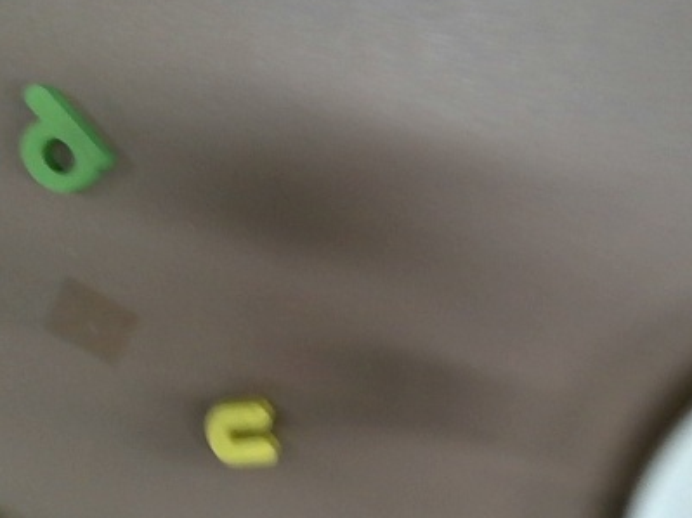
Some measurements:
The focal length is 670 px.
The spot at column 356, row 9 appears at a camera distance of nine inches.
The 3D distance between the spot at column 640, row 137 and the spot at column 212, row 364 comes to seven inches.
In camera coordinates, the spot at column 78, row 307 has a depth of ten inches.
